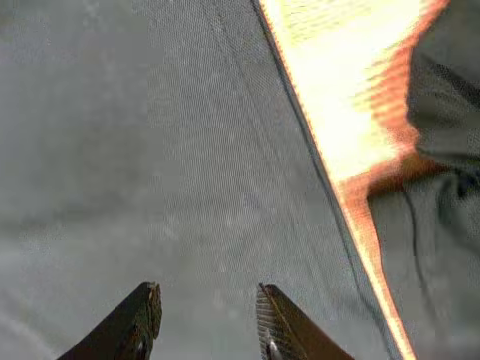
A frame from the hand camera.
Determine how far the end effector tips are from the black fabric @ (454, 223). Answer in inches. 4.5 inches.
